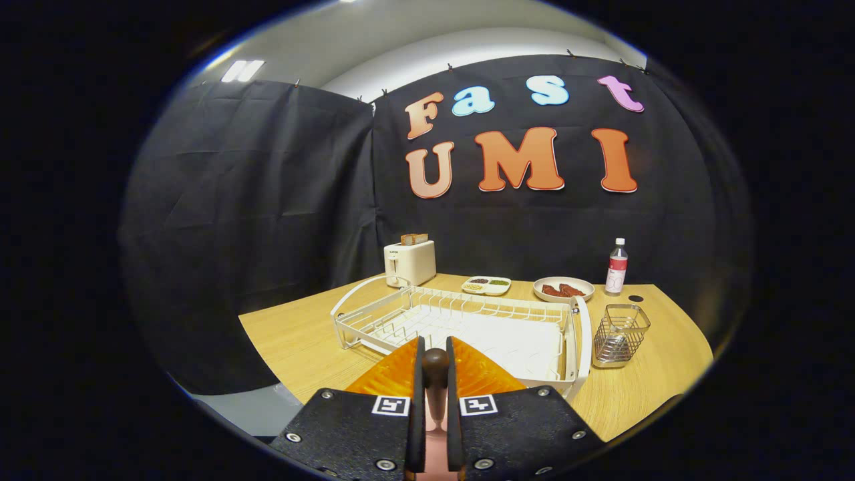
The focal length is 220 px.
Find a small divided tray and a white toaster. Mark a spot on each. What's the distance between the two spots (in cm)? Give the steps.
Small divided tray: at (486, 285), depth ≈ 70.2 cm
White toaster: at (409, 262), depth ≈ 69.9 cm
Difference in the image plane ≈ 26.7 cm
Depth difference = 70.2 − 69.9 = 0.3 cm
Distance = √(difference in the image plane² + depth difference²) = √(26.7² + 0.3²) = 26.7 cm
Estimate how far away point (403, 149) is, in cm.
105.9
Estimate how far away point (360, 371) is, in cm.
29.9
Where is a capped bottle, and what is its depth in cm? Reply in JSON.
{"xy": [616, 267], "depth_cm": 47.5}
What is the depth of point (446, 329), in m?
0.43
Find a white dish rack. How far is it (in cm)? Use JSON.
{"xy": [467, 327], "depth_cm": 43.2}
